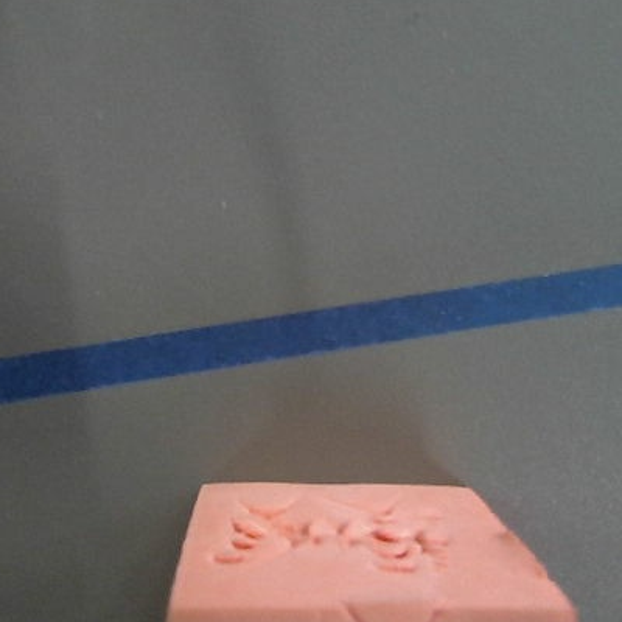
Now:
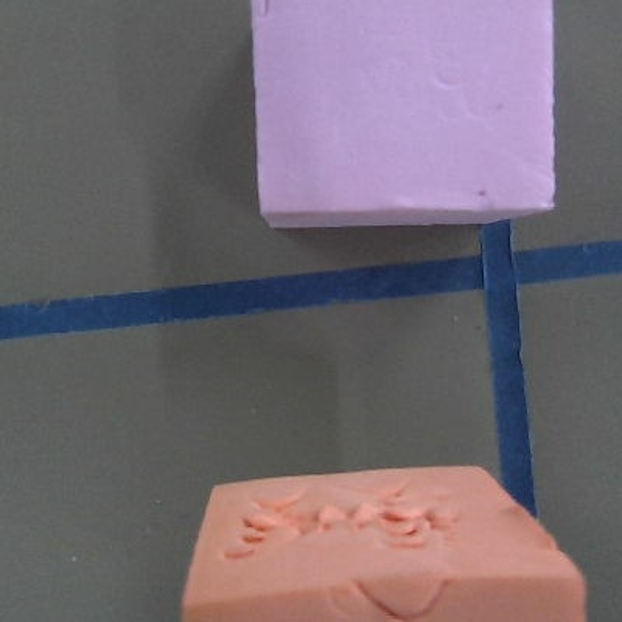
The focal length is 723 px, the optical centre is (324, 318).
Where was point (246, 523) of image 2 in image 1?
moved
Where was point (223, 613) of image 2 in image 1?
moved
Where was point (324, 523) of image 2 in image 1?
moved
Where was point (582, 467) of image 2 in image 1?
out of view
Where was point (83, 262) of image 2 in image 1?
out of view
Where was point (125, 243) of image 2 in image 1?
out of view
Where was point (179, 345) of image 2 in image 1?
out of view
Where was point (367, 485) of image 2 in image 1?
moved
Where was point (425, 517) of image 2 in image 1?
moved
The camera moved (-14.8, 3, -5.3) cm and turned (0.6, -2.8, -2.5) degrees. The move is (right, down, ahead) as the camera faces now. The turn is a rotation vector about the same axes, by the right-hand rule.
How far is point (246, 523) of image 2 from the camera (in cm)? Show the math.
In image 1: it moved, so can't triangulate
Depth ≈ 13.3 cm
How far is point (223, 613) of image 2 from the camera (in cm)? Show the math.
In image 1: it moved, so can't triangulate
Depth ≈ 10.8 cm
